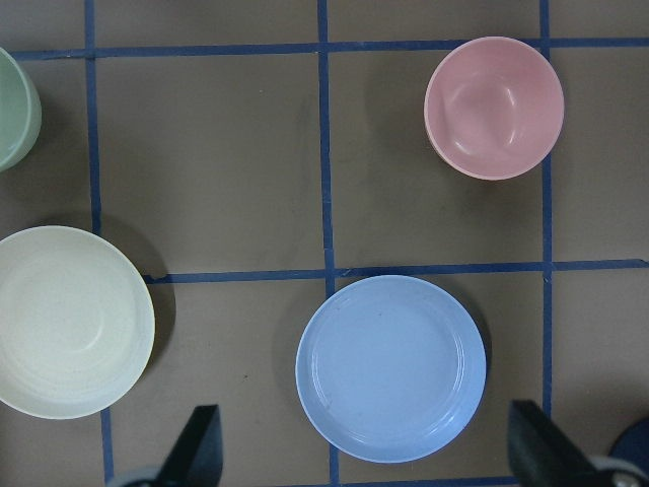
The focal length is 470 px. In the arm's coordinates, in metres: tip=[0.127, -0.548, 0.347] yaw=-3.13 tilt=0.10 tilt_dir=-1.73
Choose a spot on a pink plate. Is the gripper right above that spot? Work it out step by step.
Pink plate: pixel (494, 95)
Spot straight below the gripper: (334, 301)
Gap right in the picture ≈ 0.173 m
Gap up in the picture ≈ 0.215 m
Picture right, in the arm's axes = (cos(yaw), sin(yaw)) = (cos(-3.13), sin(-3.13)) = (-1.000, -0.012)
Picture up, in the arm's axes = (-sin(yaw), cos(yaw)) = (0.012, -1.000)
Move = gap right * picture right + gap up * picture up = 0.173 * (-1.000, -0.012) + 0.215 * (0.012, -1.000) = (-0.170, -0.217) m
New position = tip + move = (0.127, -0.548) + (-0.170, -0.217) = (-0.043, -0.765) m
Length of the move = sqrt((-0.170)^2 + (-0.217)^2) = 0.276 m
Lined up (within 0.02 m)? 0.276 >= 0.02, so no
